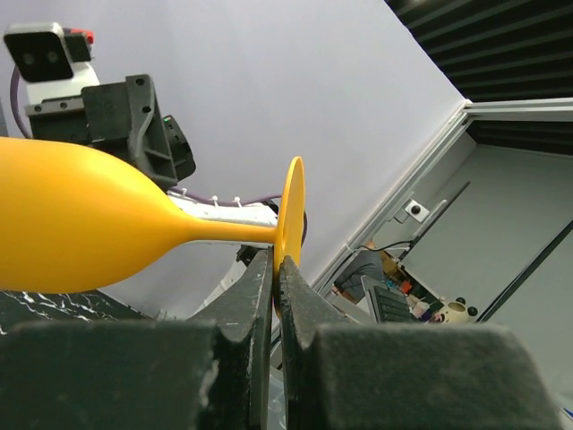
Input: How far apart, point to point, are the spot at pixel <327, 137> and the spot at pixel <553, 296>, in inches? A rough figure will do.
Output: 124 inches
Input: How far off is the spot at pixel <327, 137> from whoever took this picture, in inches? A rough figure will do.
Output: 33 inches
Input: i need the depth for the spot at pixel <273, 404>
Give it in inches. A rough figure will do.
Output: 30 inches
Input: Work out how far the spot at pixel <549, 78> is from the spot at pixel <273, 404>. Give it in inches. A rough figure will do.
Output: 110 inches
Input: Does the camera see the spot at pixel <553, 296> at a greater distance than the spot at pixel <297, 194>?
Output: yes
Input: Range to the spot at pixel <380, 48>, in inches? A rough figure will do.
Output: 32 inches
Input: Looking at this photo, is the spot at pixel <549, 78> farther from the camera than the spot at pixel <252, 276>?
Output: yes
